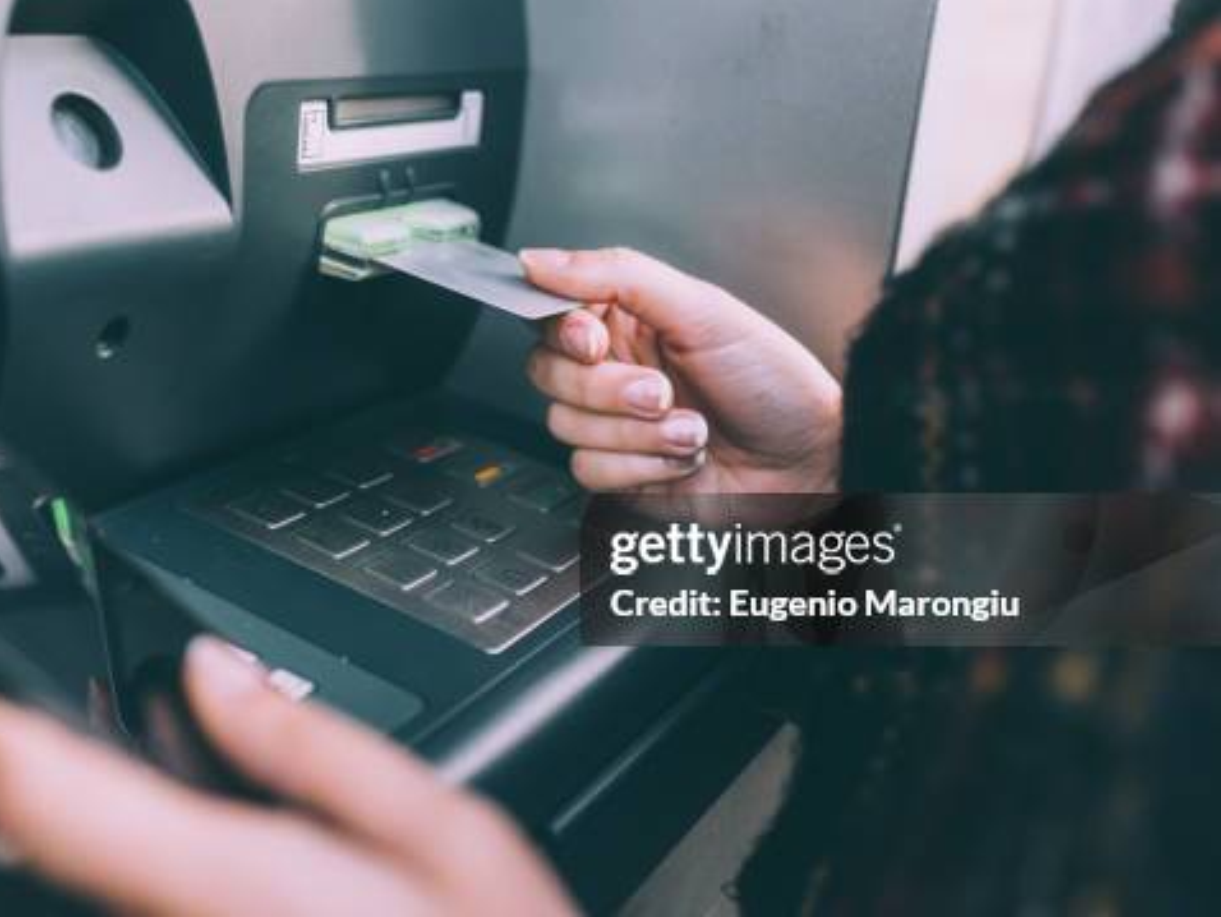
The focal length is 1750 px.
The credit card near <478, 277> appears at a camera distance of 19.5 in.
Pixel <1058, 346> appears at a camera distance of 14.6 in.
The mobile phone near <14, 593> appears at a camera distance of 15.2 in.
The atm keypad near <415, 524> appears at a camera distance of 19.5 in.
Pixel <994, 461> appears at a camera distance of 15.3 in.
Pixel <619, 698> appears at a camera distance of 17.7 in.
